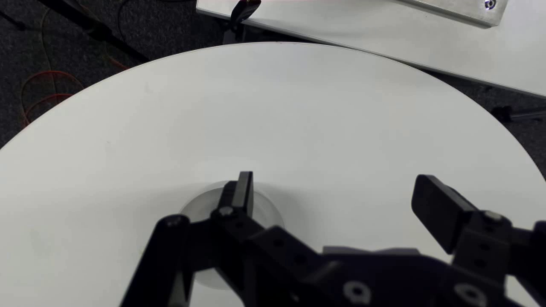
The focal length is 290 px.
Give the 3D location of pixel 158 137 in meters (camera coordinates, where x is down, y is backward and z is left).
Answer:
(-0.022, -0.417, 0.158)

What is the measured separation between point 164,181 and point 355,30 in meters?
0.35

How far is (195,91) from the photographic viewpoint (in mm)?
406

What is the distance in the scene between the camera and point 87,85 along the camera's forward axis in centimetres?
106.7

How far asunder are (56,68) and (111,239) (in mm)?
904

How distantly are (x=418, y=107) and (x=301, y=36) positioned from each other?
20.9 cm

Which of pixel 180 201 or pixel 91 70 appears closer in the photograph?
pixel 180 201

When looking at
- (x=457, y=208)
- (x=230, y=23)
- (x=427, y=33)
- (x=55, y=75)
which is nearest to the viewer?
(x=457, y=208)

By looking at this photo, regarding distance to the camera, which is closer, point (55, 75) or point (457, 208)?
point (457, 208)

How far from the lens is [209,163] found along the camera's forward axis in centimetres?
43.4

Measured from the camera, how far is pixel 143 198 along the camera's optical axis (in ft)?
1.43

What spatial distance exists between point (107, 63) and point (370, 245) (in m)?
1.06

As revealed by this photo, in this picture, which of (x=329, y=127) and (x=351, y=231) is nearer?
(x=329, y=127)

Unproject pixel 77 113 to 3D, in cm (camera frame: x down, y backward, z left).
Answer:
(-5.4, -39.7, 25.9)

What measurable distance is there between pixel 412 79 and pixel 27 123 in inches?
50.22

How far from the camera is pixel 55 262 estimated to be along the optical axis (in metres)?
0.44

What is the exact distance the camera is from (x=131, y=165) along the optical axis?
42.2cm

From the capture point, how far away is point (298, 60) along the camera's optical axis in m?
0.41

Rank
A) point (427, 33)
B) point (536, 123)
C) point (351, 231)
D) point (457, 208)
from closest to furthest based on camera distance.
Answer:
1. point (457, 208)
2. point (427, 33)
3. point (351, 231)
4. point (536, 123)

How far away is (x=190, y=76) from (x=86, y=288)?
370mm

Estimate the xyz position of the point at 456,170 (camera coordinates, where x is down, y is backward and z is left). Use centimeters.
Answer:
(2.9, -48.2, -31.0)

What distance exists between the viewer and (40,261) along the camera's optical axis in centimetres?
44.1

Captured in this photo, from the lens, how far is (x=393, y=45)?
1.371 ft
